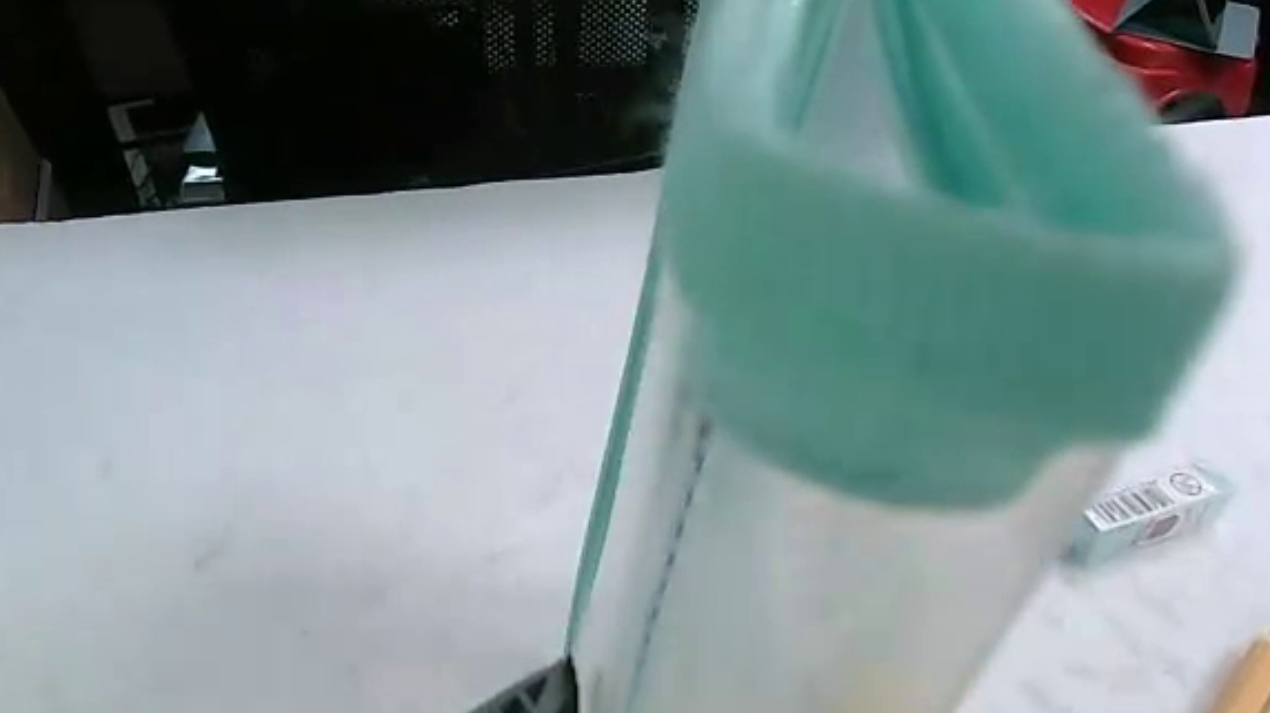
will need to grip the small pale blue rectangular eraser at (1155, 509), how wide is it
~0.021 meters
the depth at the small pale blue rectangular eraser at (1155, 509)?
~0.325 meters
